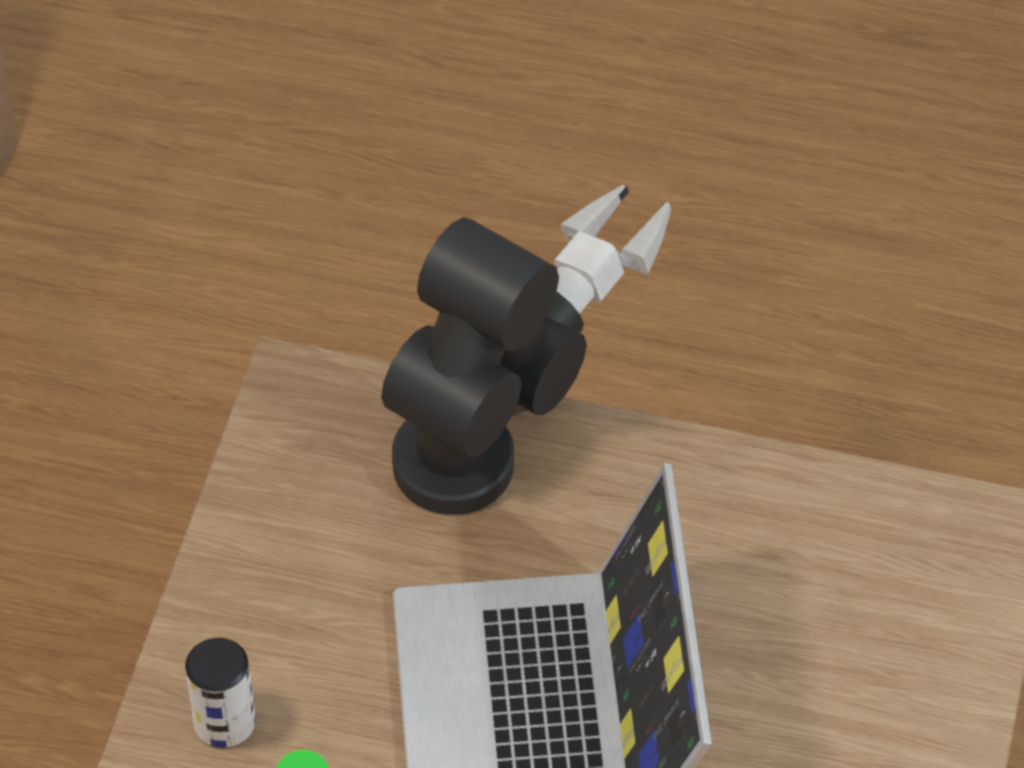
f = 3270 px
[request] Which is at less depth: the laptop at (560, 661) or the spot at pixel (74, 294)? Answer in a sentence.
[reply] In this photo, of the laptop at (560, 661) and the spot at pixel (74, 294), the one closer to the camera is the laptop at (560, 661).
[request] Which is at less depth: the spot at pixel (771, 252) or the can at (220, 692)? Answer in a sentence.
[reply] In this photo, of the spot at pixel (771, 252) and the can at (220, 692), the one closer to the camera is the can at (220, 692).
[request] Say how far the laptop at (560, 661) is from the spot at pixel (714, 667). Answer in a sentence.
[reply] From the laptop at (560, 661) to the spot at pixel (714, 667) it is 0.5 feet.
